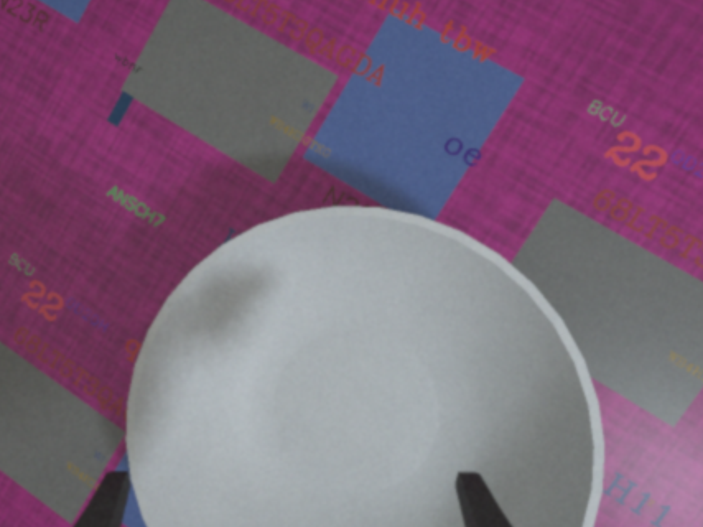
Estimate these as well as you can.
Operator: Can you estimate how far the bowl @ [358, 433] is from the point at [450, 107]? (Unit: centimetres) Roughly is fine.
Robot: Approximately 14 cm
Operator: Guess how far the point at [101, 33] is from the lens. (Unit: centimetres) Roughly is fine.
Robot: Approximately 23 cm
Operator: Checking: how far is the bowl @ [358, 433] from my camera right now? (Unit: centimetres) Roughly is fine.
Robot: Approximately 23 cm
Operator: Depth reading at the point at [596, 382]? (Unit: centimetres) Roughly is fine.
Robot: Approximately 22 cm
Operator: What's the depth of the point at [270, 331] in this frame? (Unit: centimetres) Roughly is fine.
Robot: Approximately 22 cm
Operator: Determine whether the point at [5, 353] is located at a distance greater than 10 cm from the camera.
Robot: Yes
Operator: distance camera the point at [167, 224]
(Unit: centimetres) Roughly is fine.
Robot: Approximately 23 cm
